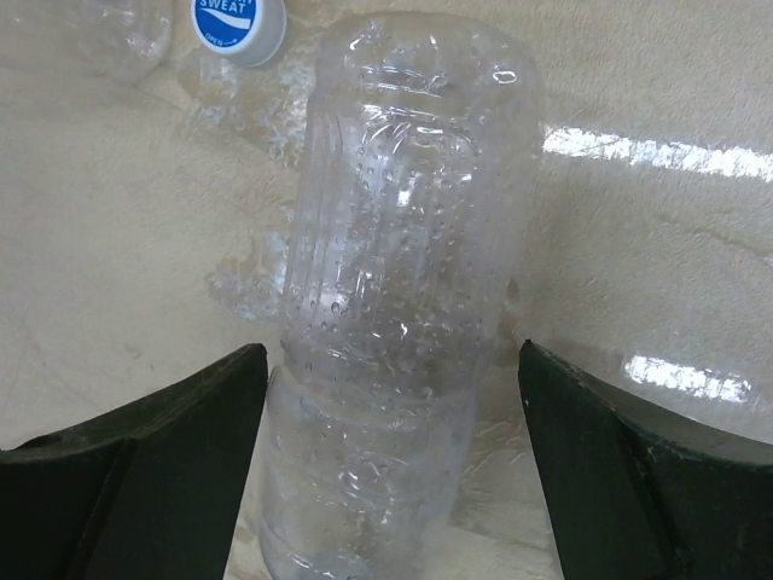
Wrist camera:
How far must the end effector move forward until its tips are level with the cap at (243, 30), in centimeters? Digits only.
8.9
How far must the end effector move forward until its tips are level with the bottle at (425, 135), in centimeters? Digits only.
4.3
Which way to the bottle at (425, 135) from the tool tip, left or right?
right
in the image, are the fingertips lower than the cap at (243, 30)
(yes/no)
Yes
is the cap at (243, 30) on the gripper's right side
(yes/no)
No
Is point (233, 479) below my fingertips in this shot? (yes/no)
Yes
